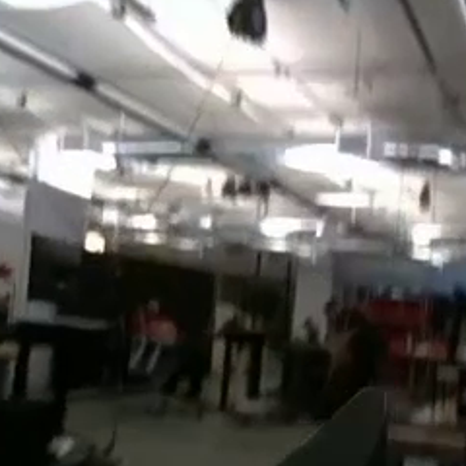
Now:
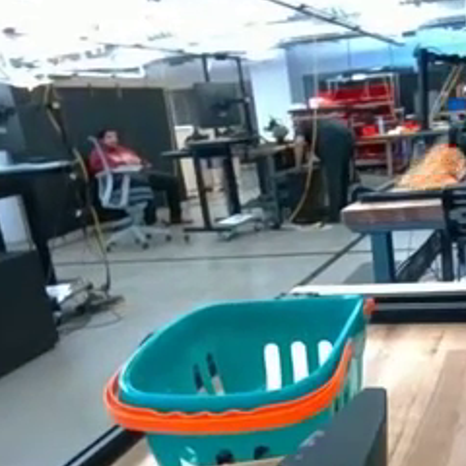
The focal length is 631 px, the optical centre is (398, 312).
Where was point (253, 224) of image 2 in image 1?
[266, 412]
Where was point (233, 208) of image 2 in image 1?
[251, 393]
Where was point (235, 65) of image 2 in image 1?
[286, 264]
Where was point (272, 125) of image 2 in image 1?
[307, 323]
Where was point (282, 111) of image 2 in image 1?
[319, 313]
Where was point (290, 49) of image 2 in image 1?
[338, 260]
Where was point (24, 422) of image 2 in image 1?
out of view
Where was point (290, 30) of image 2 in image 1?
[342, 244]
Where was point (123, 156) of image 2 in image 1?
[161, 325]
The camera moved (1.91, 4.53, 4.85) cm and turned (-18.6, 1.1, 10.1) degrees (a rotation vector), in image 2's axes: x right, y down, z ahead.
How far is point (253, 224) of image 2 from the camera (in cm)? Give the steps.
Match in image 1: (266, 412)
Lens distortion: small
Corrected for the turn = (266, 412) rotated by (18.6, -1.1, -10.1) degrees = (255, 229)
Disparity in y = 229 − 224 = 5 px, too small to triangulate
Depth by eye ≈ 566.3 cm
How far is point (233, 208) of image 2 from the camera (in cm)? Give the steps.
Match in image 1: (251, 393)
Lens distortion: small
Corrected for the turn = (251, 393) rotated by (18.6, -1.1, -10.1) degrees = (236, 213)
Disparity in y = 213 − 208 = 5 px, too small to triangulate
Depth by eye ≈ 547.5 cm
